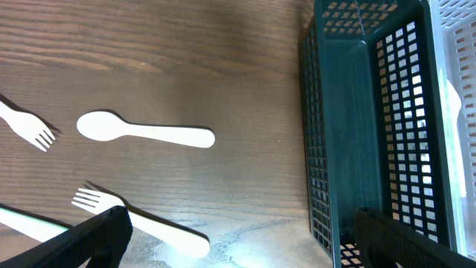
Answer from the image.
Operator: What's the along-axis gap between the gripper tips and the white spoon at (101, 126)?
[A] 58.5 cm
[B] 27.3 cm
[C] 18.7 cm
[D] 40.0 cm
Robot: C
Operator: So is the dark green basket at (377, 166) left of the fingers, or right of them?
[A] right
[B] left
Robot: A
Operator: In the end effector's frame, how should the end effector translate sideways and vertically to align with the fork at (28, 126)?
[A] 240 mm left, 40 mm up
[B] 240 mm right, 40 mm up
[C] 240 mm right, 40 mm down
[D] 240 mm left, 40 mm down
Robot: D
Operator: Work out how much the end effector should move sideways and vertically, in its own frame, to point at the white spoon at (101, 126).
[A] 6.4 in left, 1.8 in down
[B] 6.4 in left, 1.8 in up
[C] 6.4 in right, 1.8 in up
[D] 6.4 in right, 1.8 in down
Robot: A
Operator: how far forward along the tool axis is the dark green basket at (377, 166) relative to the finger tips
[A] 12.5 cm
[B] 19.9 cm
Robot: B
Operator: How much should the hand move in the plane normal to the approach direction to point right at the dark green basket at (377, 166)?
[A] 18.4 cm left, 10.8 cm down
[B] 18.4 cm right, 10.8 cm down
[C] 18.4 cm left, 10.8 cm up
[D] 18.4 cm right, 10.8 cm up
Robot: B
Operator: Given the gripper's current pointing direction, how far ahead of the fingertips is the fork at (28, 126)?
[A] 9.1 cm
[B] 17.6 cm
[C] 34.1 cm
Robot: B
